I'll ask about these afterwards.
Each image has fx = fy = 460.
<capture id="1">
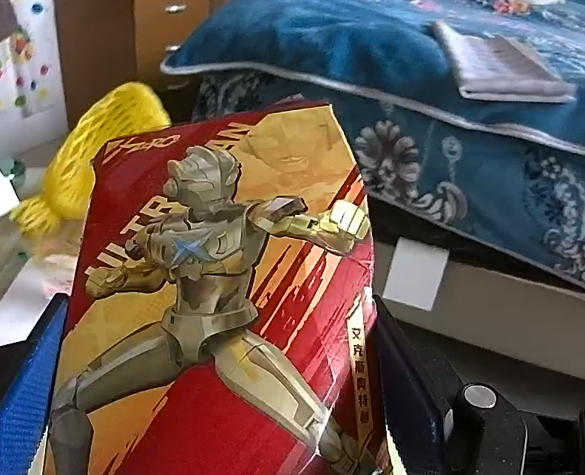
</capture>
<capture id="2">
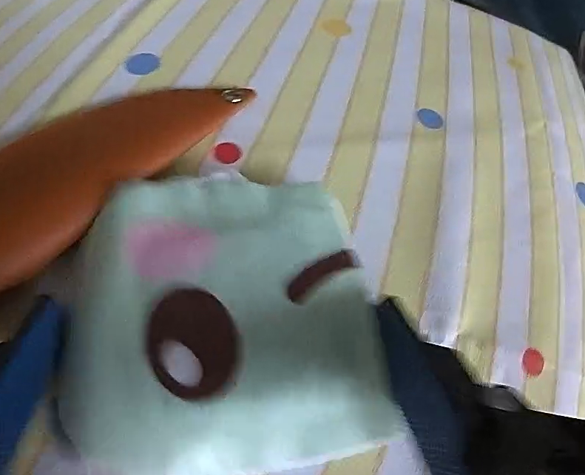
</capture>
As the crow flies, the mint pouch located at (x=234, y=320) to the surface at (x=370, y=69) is 5.1 in.
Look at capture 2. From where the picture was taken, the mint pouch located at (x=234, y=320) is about 4.2 in away.
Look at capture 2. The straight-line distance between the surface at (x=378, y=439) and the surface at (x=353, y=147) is 3.9 in.
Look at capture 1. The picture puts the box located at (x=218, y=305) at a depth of 4.1 in.
